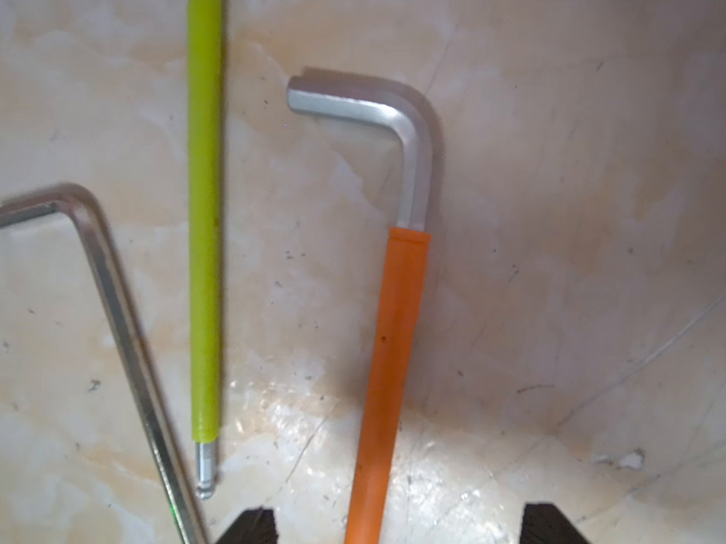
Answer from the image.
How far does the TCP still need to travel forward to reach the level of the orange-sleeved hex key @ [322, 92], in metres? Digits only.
0.062

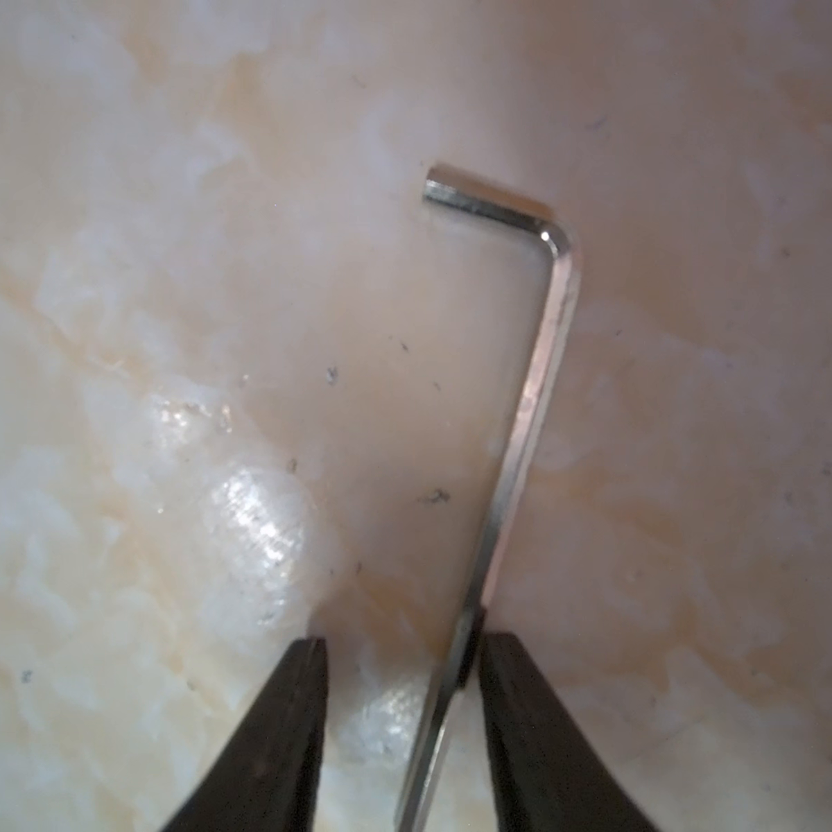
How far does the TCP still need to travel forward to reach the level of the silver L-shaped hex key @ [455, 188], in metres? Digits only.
0.031

